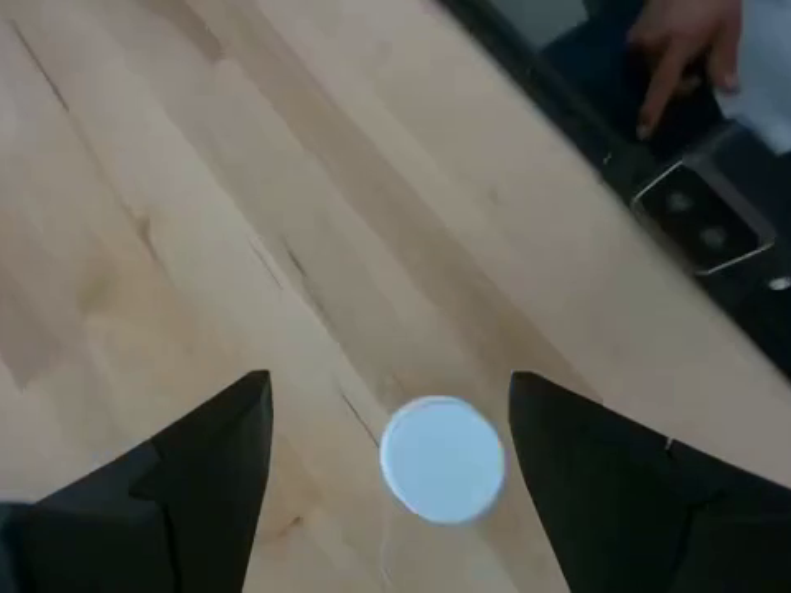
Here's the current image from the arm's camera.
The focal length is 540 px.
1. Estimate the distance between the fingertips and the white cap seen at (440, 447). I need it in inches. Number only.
2.6
